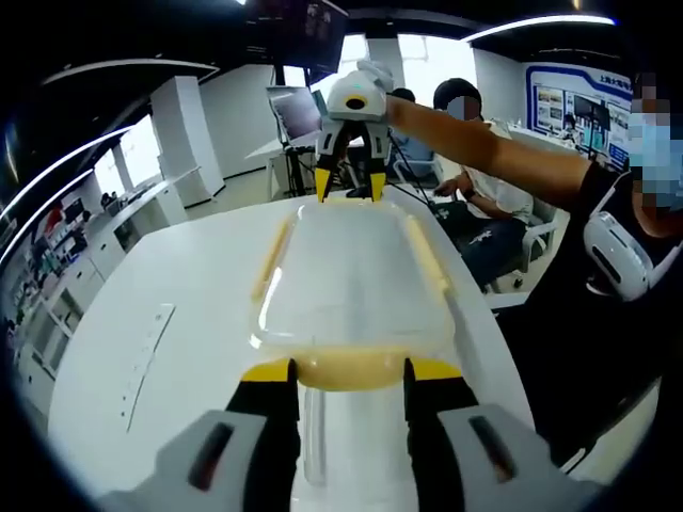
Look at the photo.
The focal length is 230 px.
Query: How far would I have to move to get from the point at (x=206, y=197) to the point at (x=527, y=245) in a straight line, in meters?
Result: about 4.24 m
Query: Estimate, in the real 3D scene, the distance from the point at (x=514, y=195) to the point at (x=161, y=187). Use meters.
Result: about 3.44 m
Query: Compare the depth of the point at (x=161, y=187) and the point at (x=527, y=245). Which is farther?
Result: the point at (x=161, y=187)
